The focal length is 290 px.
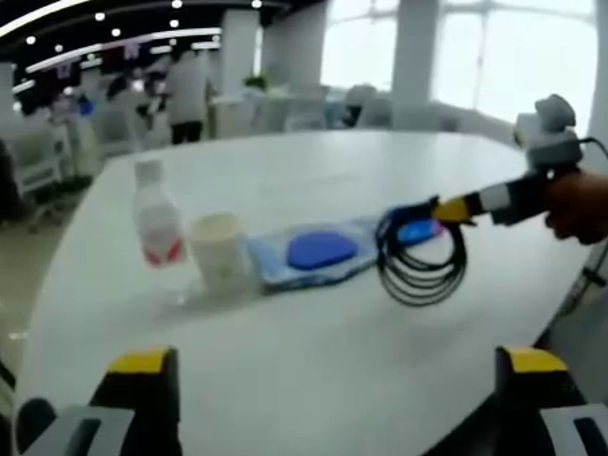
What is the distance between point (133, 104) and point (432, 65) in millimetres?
2982

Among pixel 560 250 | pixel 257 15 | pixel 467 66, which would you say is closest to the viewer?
pixel 560 250

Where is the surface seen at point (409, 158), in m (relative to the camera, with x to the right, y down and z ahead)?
(0.378, -0.256, 0.965)

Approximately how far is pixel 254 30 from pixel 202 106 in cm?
350.9

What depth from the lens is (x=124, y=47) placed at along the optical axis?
2140 mm

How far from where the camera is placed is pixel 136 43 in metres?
2.183

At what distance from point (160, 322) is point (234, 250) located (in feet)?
0.413

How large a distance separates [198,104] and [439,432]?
2.966m

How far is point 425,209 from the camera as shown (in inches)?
11.82

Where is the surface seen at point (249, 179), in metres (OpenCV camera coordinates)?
(-0.136, -0.120, 0.697)

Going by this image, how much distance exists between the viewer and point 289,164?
0.813 meters

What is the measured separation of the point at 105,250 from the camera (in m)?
0.409

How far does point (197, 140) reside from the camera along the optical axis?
2.707m

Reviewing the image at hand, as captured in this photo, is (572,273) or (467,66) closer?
(572,273)

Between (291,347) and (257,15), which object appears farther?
(257,15)

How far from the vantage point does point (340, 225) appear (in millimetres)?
479

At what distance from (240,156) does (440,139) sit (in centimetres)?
116.2

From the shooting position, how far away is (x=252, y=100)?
2.977 meters

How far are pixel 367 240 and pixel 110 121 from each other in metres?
2.501

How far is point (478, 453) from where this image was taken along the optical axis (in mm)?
157

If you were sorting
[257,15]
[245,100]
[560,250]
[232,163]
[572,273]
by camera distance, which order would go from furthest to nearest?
[257,15]
[245,100]
[232,163]
[560,250]
[572,273]

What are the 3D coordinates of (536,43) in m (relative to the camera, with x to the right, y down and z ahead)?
(1.927, -1.627, 1.439)

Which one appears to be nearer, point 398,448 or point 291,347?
point 398,448
